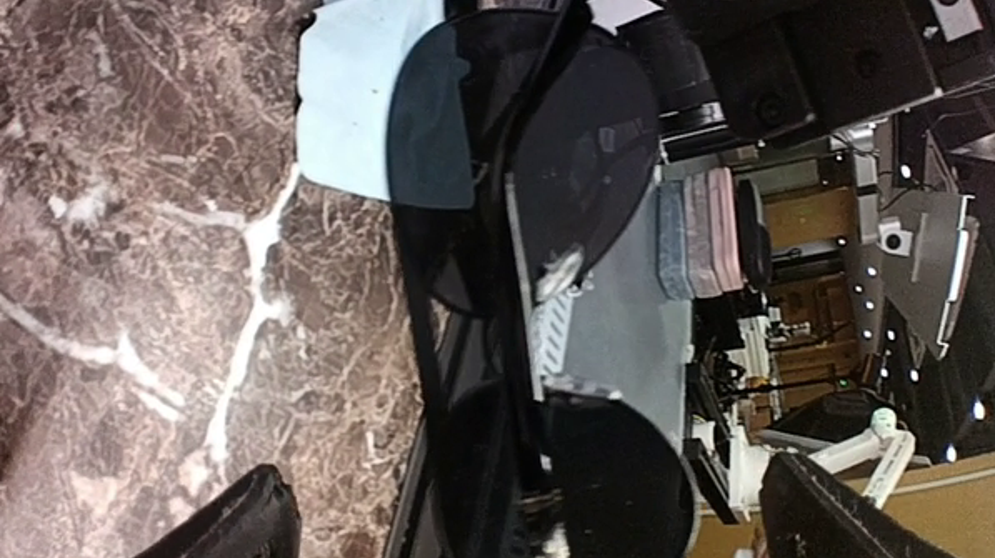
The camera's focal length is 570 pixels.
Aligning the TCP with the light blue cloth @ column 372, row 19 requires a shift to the left.
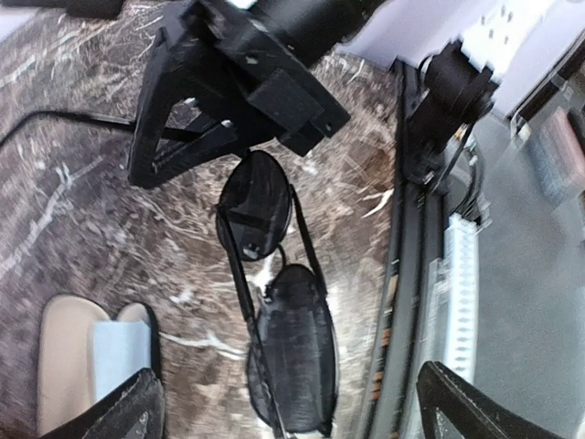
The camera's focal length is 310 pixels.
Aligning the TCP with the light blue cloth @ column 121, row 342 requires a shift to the left.
